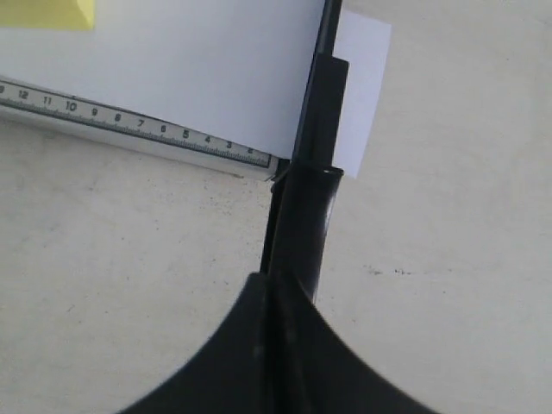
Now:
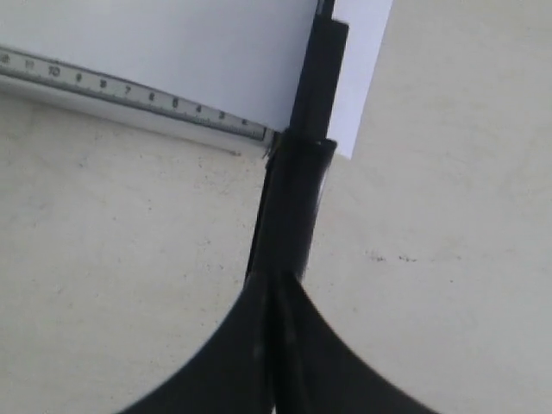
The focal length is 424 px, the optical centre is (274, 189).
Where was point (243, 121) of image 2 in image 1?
[249, 149]
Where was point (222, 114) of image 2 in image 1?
[229, 144]
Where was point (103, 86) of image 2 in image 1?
[117, 120]
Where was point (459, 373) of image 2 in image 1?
[451, 378]
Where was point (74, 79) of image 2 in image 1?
[90, 114]
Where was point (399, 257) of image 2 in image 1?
[394, 271]
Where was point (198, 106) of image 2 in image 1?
[207, 137]
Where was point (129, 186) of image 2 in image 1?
[138, 209]
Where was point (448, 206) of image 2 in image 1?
[439, 222]
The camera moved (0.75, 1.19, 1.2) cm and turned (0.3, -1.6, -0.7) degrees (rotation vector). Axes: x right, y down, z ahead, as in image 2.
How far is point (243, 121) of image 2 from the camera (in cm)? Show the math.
Match in image 1: (249, 149)
Lens distortion: small
Without the rotation = (249, 149) rotated by (-0.3, 1.6, 0.7) degrees = (261, 151)
Disparity in y = 151 - 121 = 30 px
Pixels from centre = 151 - 189 = -38 px
Depth = (focal length * move down - pixels from centre * move ahead) / disparity = (424 * 1.19 - (-38) * 1.2) / 30 = (504.56 - (-45.6)) / 30 = 550.16 / 30 = 18.3 cm
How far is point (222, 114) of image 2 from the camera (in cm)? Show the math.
Match in image 1: (229, 144)
Lens distortion: small
Without the rotation = (229, 144) rotated by (-0.3, 1.6, 0.7) degrees = (241, 146)
Disparity in y = 146 - 114 = 32 px
Pixels from centre = 146 - 189 = -43 px
Depth = (focal length * move down - pixels from centre * move ahead) / disparity = (424 * 1.19 - (-43) * 1.2) / 32 = (504.56 - (-51.6)) / 32 = 556.16 / 32 = 17.4 cm
